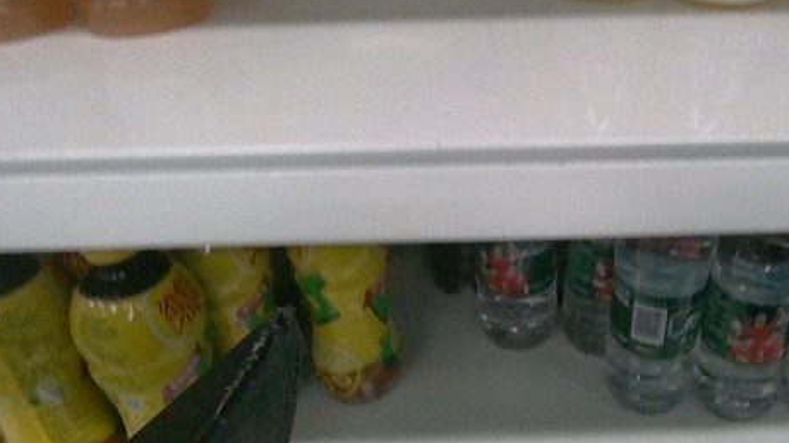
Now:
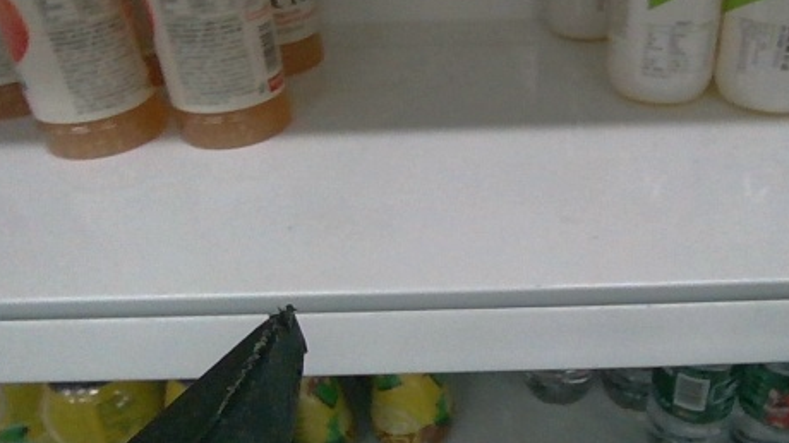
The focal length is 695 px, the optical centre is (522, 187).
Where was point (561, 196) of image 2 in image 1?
[485, 74]
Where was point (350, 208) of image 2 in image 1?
[252, 85]
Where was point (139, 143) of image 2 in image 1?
[37, 33]
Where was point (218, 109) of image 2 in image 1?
out of view
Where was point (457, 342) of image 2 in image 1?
[353, 213]
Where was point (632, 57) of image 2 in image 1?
out of view
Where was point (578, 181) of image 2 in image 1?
[507, 62]
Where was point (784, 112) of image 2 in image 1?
[739, 4]
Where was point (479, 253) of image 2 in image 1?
[383, 120]
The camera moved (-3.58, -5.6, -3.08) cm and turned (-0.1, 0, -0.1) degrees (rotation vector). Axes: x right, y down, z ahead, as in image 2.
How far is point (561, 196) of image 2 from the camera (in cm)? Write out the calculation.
Same point in image 1: (485, 74)
Lens distortion: small
With the camera's turn undone = (485, 74) rotated by (0.1, 0, 0.1) degrees = (485, 73)
Parallax in y = 73 - 196 = -123 px
Pixels from centre = 73 - 187 = -114 px
Depth = (focal length * move down - pixels from centre * move ahead) / parallax = (695 * (-5.6) - (-114) * (-3.08)) / (-123) = (-3892 - 351.12) / (-123) = -4243.12 / (-123) = 34.5 cm
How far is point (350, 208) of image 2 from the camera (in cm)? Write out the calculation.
Same point in image 1: (252, 85)
Lens distortion: small
With the camera's turn undone = (252, 85) rotated by (0.1, 0, 0.1) degrees = (252, 83)
Parallax in y = 83 - 208 = -125 px
Pixels from centre = 83 - 187 = -104 px
Depth = (focal length * move down - pixels from centre * move ahead) / parallax = (695 * (-5.6) - (-104) * (-3.08)) / (-125) = (-3892 - 320.32) / (-125) = -4212.32 / (-125) = 33.7 cm
